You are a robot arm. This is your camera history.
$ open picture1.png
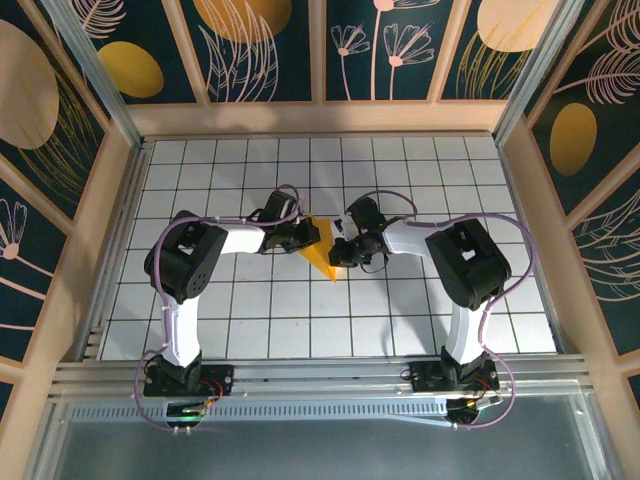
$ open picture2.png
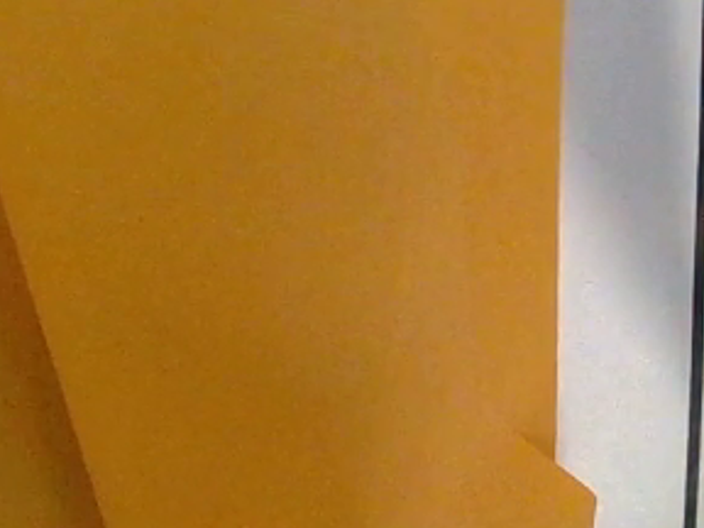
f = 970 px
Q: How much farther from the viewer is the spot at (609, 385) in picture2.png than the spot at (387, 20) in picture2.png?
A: 4cm.
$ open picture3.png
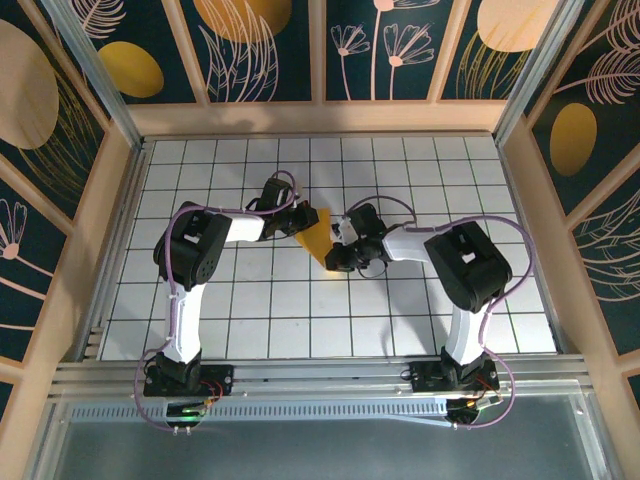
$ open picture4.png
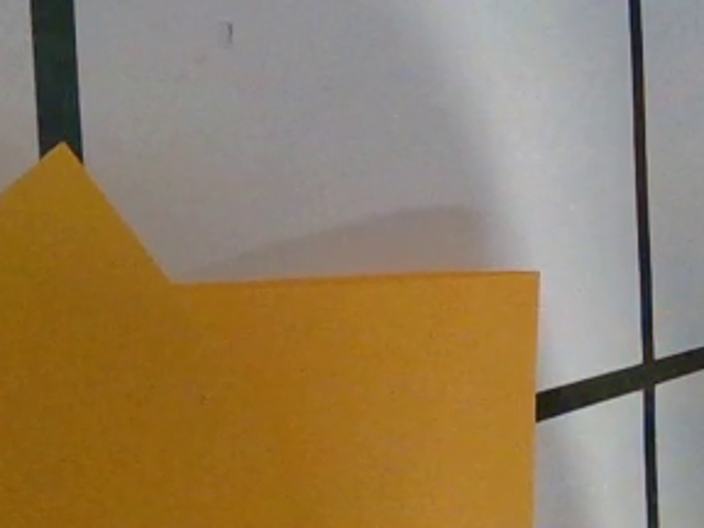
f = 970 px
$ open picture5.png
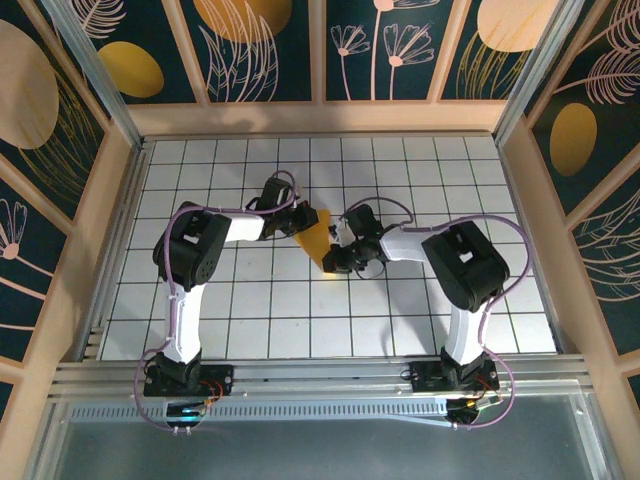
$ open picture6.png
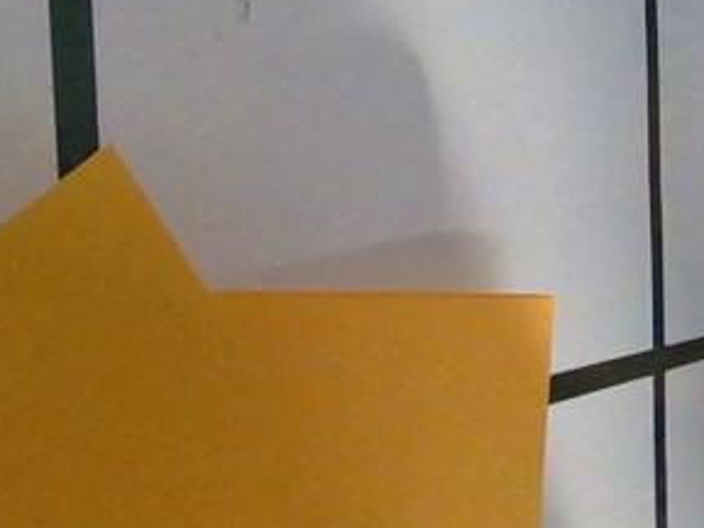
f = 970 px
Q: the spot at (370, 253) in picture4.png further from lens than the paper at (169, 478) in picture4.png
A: Yes.
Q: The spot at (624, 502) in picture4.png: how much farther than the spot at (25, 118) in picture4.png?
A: 7cm.
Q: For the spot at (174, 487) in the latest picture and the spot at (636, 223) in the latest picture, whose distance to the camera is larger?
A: The spot at (636, 223) in the latest picture.
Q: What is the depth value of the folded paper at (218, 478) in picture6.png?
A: 8cm.
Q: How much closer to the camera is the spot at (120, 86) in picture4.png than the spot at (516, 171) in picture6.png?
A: 4cm.
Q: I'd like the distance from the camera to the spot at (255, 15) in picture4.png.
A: 9cm.
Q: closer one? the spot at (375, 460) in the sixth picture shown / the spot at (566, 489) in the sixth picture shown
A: The spot at (375, 460) in the sixth picture shown.
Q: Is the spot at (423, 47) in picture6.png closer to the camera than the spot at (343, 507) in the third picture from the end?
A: No.
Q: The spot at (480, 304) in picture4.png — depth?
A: 10cm.
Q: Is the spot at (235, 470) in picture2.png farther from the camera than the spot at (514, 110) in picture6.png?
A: No.
